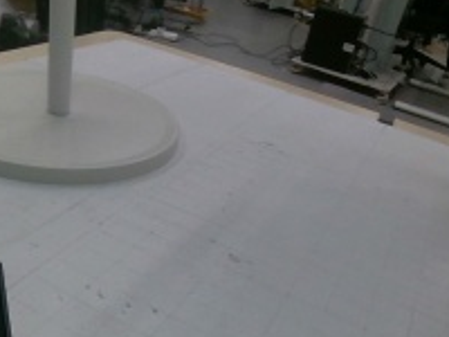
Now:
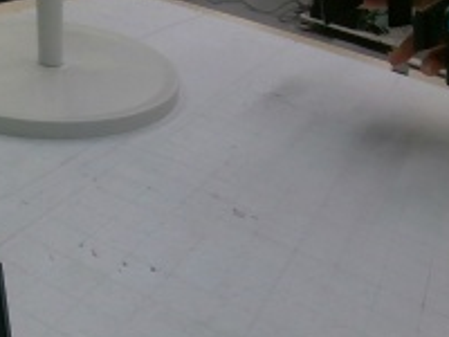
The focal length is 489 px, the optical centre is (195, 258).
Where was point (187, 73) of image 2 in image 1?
[186, 121]
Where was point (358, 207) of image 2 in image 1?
[345, 253]
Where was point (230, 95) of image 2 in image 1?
[226, 143]
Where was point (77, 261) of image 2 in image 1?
[84, 302]
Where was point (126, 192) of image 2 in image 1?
[130, 236]
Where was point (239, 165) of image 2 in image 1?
[234, 211]
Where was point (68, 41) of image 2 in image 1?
[75, 90]
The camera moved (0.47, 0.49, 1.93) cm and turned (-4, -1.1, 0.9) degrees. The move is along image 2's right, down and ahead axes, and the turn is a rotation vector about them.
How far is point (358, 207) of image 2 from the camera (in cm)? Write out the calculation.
Match in image 1: (345, 253)
Lens distortion: small
Corrected for the turn = (345, 253) rotated by (4, 1.1, -0.9) degrees = (355, 216)
Parallax in y = 216 - 207 = 9 px, too small to triangulate
Depth: about 33.0 cm
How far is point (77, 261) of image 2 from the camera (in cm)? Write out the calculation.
Match in image 1: (84, 302)
Lens distortion: small
Corrected for the turn = (84, 302) rotated by (4, 1.1, -0.9) degrees = (95, 269)
Parallax in x = 95 - 77 = 18 px
Pixels from centre = 95 - 195 = -100 px
Depth = (focal length * move right - pixels from centre * move ahead) / parallax = (489 * 0.47 - (-100) * 1.93) / 18 = (229.83 - (-193)) / 18 = 422.83 / 18 = 23.5 cm
